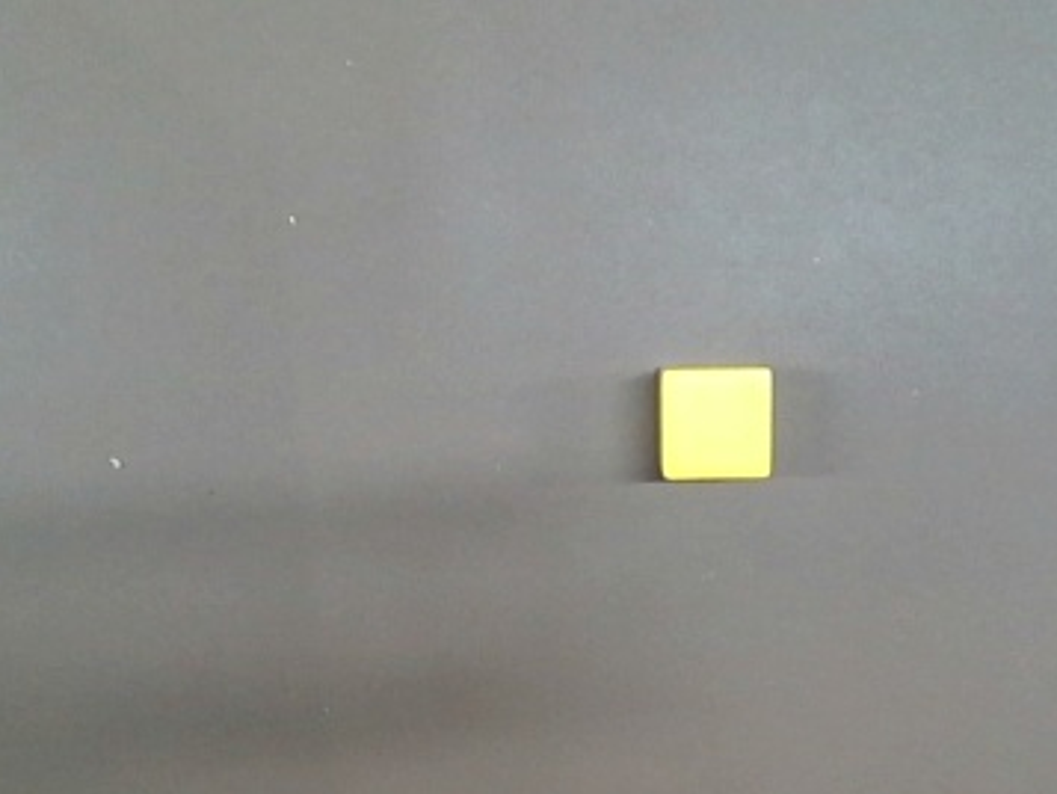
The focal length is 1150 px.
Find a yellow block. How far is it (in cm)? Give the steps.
Location: (715, 410)
Edges: (661, 425), (771, 425)
Size in the image = 771 - 661 = 110 px
True size ≈ 5.0 cm
Depth = focal length * true size / size in the image = 1150 * 5.0 / 110 = 52.3 cm
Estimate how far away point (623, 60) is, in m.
0.537
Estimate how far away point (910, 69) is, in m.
0.536
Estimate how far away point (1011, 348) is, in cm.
56.1
